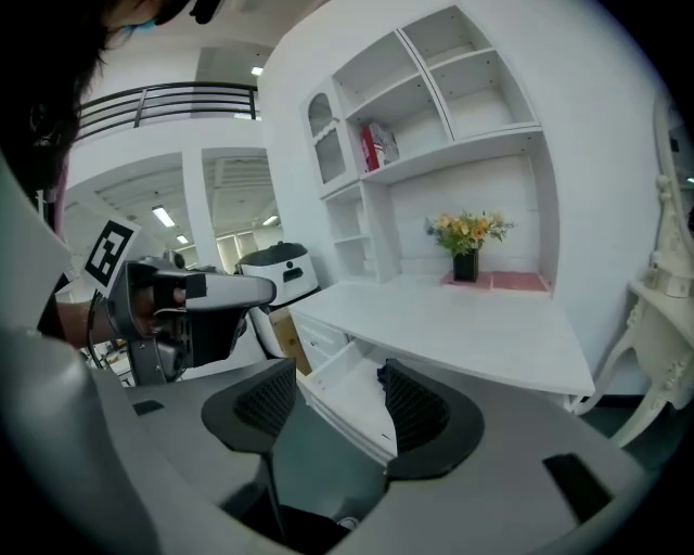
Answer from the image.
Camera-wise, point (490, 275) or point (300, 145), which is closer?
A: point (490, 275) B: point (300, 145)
A
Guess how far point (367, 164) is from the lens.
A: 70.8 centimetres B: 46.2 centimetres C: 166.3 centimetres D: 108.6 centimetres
A
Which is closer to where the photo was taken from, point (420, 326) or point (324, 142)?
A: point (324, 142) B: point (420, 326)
B
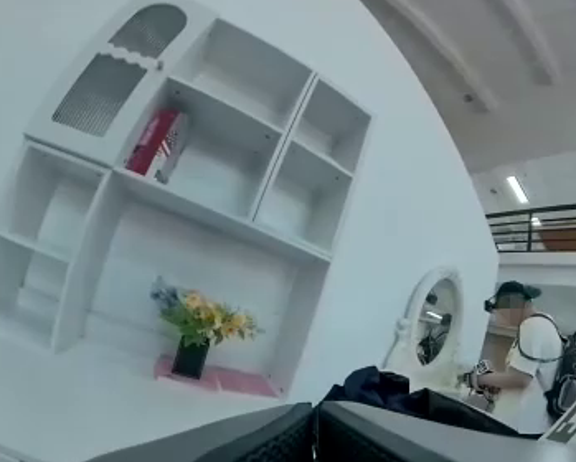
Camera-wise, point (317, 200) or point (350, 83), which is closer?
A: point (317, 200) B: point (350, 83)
A
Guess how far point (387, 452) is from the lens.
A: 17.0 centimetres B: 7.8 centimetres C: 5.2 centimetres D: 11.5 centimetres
C
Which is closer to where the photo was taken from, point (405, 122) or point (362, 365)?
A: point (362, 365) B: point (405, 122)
A
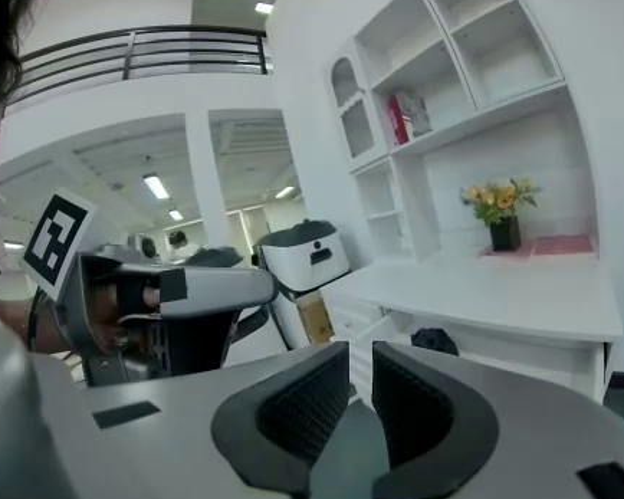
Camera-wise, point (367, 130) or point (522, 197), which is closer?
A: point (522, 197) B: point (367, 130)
A
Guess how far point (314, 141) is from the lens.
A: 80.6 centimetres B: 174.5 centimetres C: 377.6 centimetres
B
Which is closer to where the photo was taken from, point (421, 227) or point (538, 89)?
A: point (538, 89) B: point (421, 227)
A
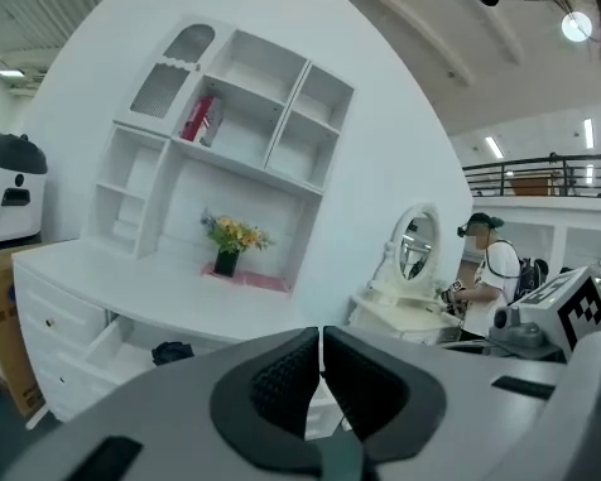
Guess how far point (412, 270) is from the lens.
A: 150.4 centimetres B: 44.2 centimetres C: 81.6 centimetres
A
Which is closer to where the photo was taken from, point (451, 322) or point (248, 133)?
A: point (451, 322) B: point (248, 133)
B
